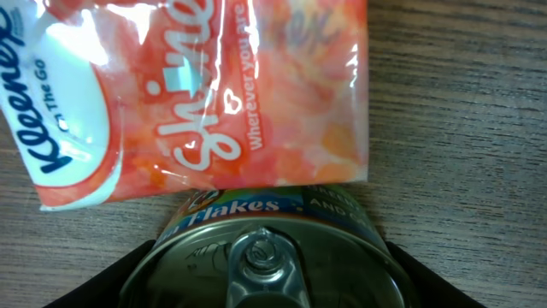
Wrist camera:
Is it pixel (187, 74) or pixel (420, 181) that's closer to the camera? Pixel (187, 74)
More than 110 mm between the camera and pixel (353, 249)? No
how far pixel (420, 181) from pixel (435, 203)
Use millimetres. 10 mm
Need depth of pixel (435, 203) from the camera. Use millimetres. 91 mm
How far off is pixel (487, 51) from whoever took this picture? Use millimetres. 76 mm
does pixel (256, 27) exceed 70 mm in distance from the camera No
Estimate how far pixel (187, 74) lies from pixel (256, 27) in the physical scene. Use millimetres. 14 mm
Say the depth of pixel (437, 121). Use millimetres. 83 mm
